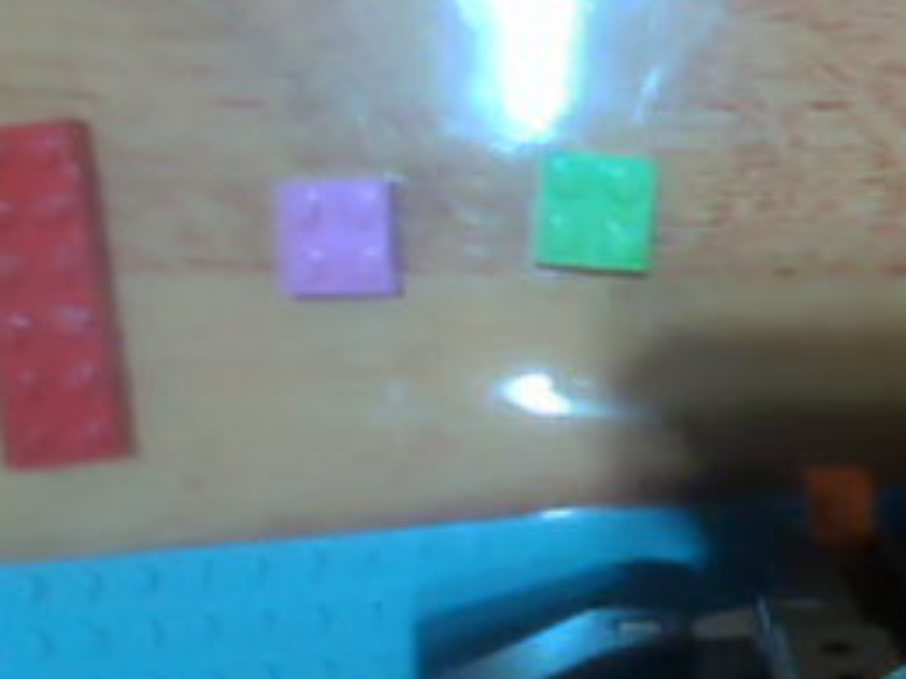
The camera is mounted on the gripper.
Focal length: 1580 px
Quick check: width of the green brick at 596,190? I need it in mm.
16 millimeters
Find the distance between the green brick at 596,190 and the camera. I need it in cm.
22.5 centimeters
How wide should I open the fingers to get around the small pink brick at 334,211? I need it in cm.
1.6 centimeters
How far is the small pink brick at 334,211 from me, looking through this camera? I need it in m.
0.223 meters
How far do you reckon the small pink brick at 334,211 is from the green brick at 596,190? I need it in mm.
37 millimeters
